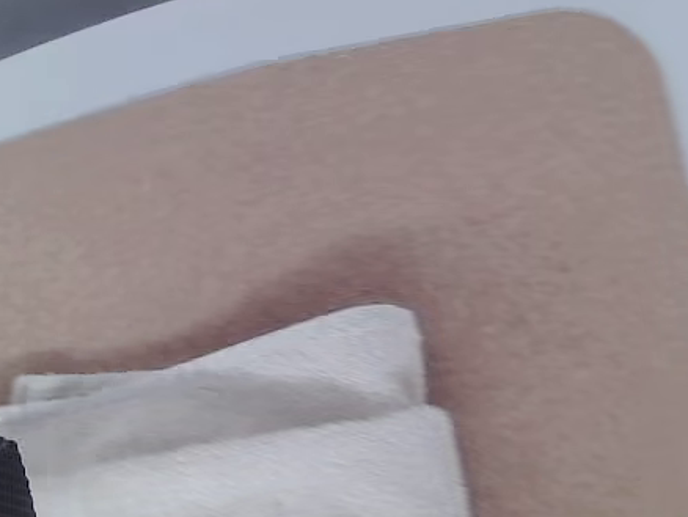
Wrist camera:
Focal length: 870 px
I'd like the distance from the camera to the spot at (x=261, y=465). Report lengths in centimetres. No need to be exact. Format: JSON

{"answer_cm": 31}

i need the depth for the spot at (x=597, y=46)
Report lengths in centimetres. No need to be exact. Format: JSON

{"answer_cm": 34}

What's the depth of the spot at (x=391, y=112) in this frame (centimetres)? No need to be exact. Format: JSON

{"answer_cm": 35}

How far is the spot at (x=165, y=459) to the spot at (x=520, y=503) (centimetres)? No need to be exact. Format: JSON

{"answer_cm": 14}

